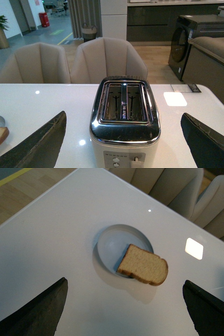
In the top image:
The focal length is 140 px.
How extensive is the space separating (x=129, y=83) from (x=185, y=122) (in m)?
0.335

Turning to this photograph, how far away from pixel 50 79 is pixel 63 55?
0.197 metres

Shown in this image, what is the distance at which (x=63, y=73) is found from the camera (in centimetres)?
81.7

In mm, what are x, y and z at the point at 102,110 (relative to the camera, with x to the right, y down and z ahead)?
(-22, 60, 331)

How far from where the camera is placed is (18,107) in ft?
2.036

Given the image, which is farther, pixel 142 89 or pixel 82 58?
pixel 82 58

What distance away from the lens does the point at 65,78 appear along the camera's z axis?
811 mm

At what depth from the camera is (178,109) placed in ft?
1.961

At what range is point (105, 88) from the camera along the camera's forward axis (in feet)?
1.361

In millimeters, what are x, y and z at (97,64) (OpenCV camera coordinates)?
(-96, -142, 928)

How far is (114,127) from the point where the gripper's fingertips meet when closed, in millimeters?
197

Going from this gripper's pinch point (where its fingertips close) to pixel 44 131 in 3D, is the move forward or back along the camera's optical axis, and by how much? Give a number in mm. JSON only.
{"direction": "back", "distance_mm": 24}

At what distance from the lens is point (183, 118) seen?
9.8 centimetres

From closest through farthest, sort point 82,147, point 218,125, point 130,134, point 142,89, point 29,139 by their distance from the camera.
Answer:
point 29,139
point 130,134
point 142,89
point 82,147
point 218,125

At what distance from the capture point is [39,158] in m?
0.069

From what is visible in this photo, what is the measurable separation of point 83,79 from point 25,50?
0.412 m

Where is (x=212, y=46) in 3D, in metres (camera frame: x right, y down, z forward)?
(1.035, -0.398, 1.423)

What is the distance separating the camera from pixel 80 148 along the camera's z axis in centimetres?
45.3

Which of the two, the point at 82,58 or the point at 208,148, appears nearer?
the point at 208,148

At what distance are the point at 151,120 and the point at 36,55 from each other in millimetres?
859

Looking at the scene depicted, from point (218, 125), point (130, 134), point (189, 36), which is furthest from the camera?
point (189, 36)

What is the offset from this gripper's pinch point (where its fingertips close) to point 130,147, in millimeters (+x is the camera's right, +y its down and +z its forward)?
(28, 93, 159)

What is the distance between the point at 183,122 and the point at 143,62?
849 mm

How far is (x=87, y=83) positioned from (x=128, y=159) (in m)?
0.677

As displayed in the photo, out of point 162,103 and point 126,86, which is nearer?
point 126,86

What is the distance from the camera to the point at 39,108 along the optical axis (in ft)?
2.025

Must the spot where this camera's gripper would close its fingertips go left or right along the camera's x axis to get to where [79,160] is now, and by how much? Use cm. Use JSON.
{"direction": "left", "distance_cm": 10.6}
